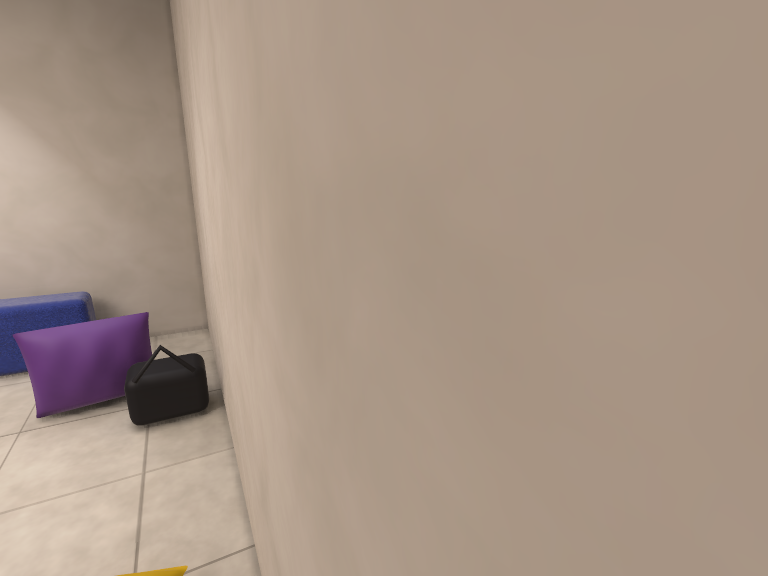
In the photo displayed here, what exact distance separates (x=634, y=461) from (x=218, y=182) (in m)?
1.20

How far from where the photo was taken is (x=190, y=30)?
1373mm

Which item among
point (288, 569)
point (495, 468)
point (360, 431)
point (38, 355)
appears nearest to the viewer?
point (495, 468)

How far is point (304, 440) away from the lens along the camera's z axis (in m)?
0.51

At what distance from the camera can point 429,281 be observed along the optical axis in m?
0.20

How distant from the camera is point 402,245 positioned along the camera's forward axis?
0.22m

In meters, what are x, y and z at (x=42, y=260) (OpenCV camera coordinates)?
(-2.407, -0.194, 2.728)

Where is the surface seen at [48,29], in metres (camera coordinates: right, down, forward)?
(-2.095, -1.614, 2.416)

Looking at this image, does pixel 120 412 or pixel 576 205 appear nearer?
pixel 576 205

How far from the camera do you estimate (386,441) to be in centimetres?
27.2

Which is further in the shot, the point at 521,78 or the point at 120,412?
the point at 120,412

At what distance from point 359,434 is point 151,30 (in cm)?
337.7

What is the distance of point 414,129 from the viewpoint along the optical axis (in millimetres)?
196

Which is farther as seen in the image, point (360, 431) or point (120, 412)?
point (120, 412)

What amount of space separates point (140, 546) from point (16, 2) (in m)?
3.10

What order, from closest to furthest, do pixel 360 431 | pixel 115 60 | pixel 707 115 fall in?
1. pixel 707 115
2. pixel 360 431
3. pixel 115 60

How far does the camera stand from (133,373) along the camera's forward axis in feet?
6.89

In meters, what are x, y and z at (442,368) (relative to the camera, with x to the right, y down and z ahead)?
(0.030, 0.041, 0.199)

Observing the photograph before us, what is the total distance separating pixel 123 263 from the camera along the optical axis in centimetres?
295.8

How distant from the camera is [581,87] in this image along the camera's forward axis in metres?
0.12

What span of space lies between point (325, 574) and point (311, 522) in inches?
2.45

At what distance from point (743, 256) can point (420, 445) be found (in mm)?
184
